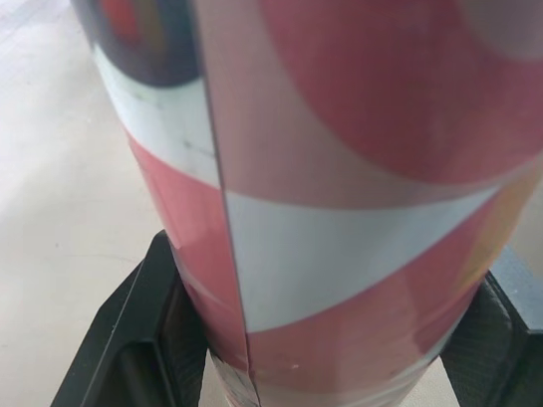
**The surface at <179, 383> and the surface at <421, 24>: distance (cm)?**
6.1

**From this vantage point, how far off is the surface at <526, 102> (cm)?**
4.4

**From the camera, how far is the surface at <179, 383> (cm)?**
6.3

